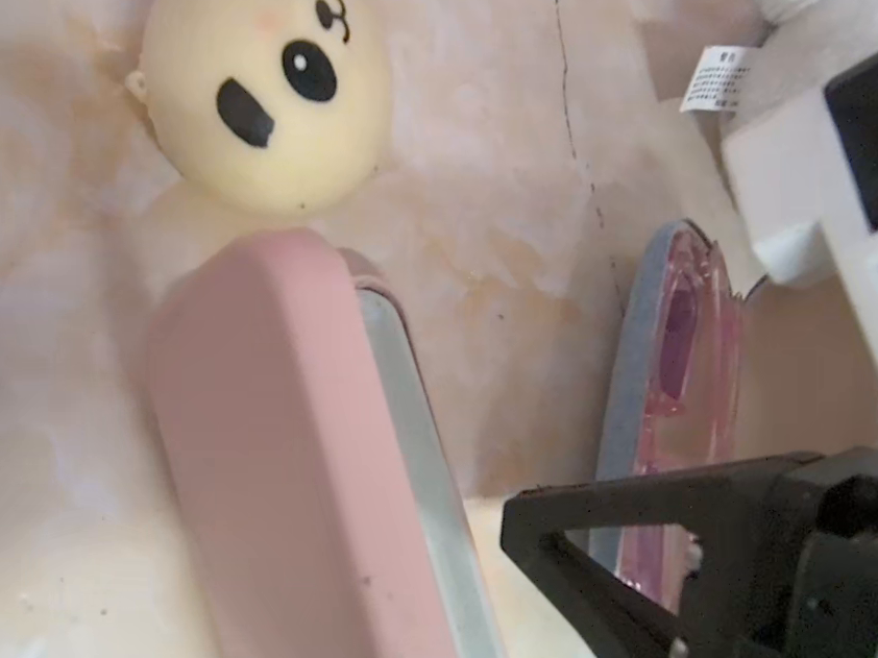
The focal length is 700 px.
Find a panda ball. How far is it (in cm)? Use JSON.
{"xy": [261, 79], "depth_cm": 16.7}
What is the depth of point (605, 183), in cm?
28.7
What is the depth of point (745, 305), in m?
0.286
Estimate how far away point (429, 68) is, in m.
0.247
